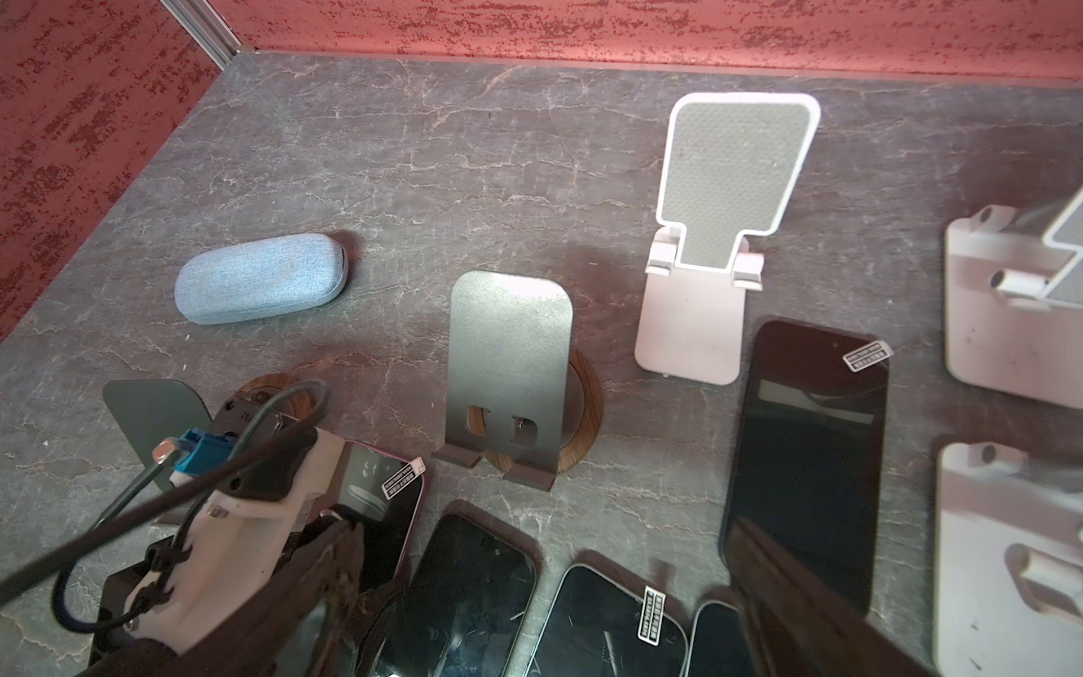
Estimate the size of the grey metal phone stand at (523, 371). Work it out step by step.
Actual size ≈ 9.9 cm
Edges: (512, 480), (534, 277)
Size in pixels = √((534 - 512)² + (480 - 277)²) = 204 px
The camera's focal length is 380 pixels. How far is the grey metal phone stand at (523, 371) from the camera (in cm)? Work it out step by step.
Distance = focal length · actual size / size in pixels = 380 · 9.9 / 204 = 18.4 cm
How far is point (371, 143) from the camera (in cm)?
41.2
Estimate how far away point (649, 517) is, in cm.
23.1
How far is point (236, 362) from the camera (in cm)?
33.5
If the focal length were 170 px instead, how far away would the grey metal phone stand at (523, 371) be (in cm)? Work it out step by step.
Distance = focal length · actual size / size in pixels = 170 · 9.9 / 204 = 8.2 cm
